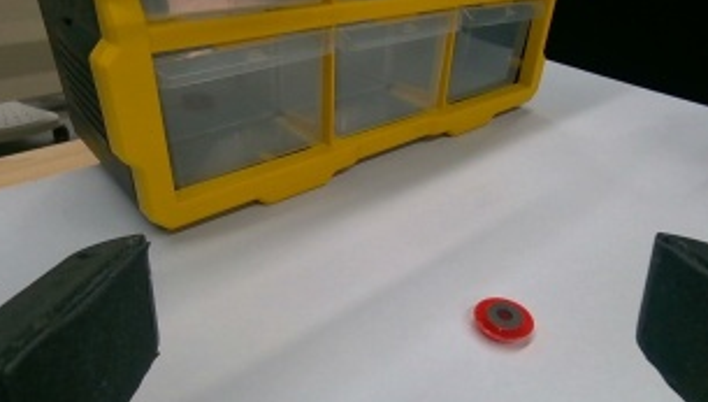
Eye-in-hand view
[INFO] depth difference (the cabinet seen at (316,73) farther than the red disc seen at (502,319)): 8 centimeters
[INFO] depth at the point at (442,70): 42 centimeters
[INFO] the point at (10,56) z-depth: 120 centimeters
[INFO] distance from the cabinet seen at (316,73) to the red disc seen at (502,319): 19 centimeters
[INFO] the point at (349,289) range from camera: 27 centimeters
[INFO] the point at (212,168) camera distance: 31 centimeters
